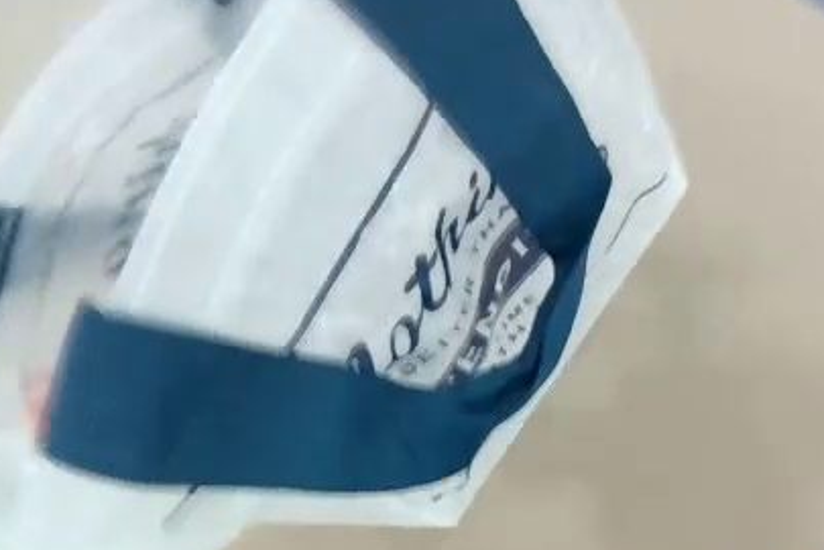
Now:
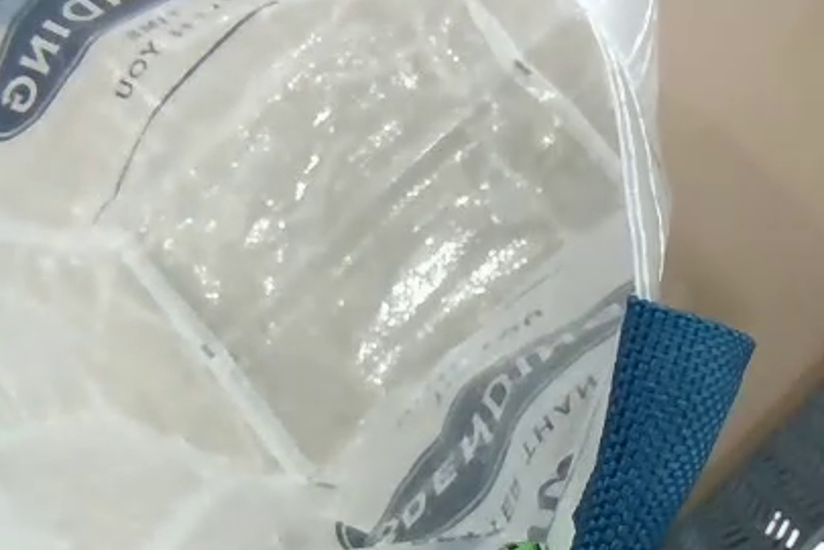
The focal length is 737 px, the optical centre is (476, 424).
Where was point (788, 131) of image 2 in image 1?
[800, 150]
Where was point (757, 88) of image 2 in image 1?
[765, 117]
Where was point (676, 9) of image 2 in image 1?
[679, 61]
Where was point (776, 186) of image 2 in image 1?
[799, 202]
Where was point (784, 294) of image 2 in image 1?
out of view
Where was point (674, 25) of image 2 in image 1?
[680, 76]
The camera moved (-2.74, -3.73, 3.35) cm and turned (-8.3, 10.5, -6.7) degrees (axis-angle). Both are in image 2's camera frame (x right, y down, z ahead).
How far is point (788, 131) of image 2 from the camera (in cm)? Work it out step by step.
In image 1: (800, 150)
Lens distortion: too large to triangulate
Depth: about 33.9 cm
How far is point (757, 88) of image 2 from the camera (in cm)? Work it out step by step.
In image 1: (765, 117)
Lens distortion: too large to triangulate
Depth: about 33.5 cm
